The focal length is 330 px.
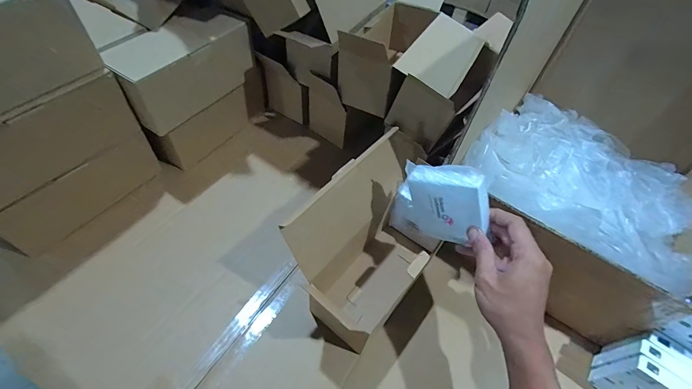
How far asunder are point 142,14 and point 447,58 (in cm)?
48.2

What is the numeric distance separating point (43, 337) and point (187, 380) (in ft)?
0.590

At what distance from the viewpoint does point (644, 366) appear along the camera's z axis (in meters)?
0.371

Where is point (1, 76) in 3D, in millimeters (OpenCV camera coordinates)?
(-460, -158, 445)

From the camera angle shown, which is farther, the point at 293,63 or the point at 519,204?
the point at 293,63

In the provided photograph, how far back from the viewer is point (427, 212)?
1.361 ft

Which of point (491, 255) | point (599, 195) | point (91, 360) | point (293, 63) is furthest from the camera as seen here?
point (293, 63)

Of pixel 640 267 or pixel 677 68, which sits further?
pixel 677 68

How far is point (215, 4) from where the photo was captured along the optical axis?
562mm

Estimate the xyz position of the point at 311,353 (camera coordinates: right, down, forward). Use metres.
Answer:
(-0.045, 0.206, 0.431)

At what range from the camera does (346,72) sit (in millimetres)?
526

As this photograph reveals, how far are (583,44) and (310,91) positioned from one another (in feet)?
1.464

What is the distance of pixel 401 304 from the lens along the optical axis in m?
0.478

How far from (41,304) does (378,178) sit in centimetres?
46.4

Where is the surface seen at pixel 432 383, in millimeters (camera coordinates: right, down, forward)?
(107, 235, 413)

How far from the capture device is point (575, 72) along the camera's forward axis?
539mm

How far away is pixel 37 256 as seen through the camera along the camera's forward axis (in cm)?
47.7

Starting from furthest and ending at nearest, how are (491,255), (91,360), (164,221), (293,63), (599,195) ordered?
(293,63) → (164,221) → (599,195) → (91,360) → (491,255)

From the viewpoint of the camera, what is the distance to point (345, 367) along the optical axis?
42.5 centimetres

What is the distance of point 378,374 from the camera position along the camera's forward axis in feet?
1.380

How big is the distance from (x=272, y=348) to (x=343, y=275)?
13.6 cm

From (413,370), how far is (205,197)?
411 mm

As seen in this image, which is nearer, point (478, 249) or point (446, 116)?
point (478, 249)
